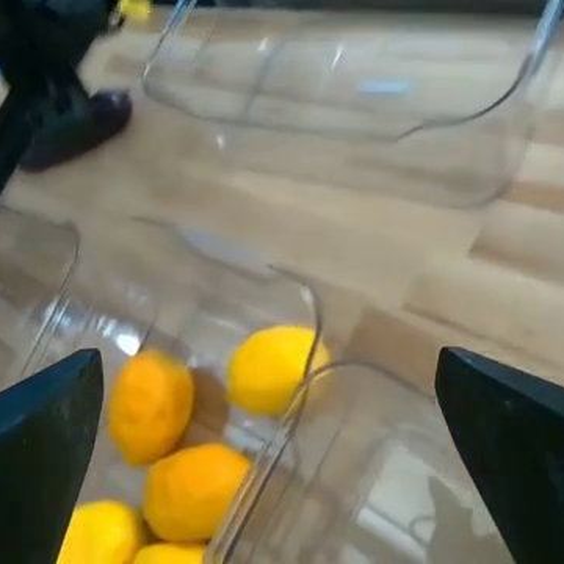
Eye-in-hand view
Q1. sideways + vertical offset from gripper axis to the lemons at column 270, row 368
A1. 12 mm to the right; 100 mm down

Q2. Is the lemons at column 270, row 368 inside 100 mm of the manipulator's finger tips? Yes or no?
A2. No

